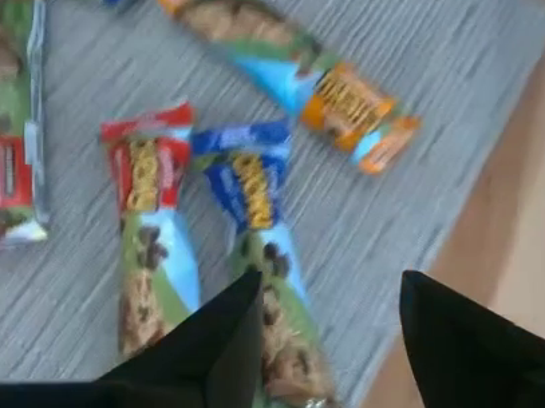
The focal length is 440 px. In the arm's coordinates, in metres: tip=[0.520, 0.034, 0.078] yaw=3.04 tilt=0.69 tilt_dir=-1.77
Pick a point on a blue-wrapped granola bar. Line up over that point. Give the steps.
Blue-wrapped granola bar: at (263, 261)
Where the gripper would land: (303, 314)
Error right in the picture: about -0.016 m
Error up in the picture: about 0.020 m
Picture right, in the arm's axes = (cos(yaw), sin(yaw)) = (cos(3.04), sin(3.04)) = (-0.995, 0.101)
Picture up, in the arm's axes = (-sin(yaw), cos(yaw)) = (-0.101, -0.995)
Move = error right * picture right + error up * picture up = -0.016 * (-0.995, 0.101) + 0.020 * (-0.101, -0.995) = (0.014, -0.022) m
New position = tip + move = (0.520, 0.034) + (0.014, -0.022) = (0.534, 0.012) m
Length of the move = sqrt(0.014^2 + (-0.022)^2) = 0.026 m
Lined up to begin with (within 0.02 m)? 0.026 >= 0.02, so no
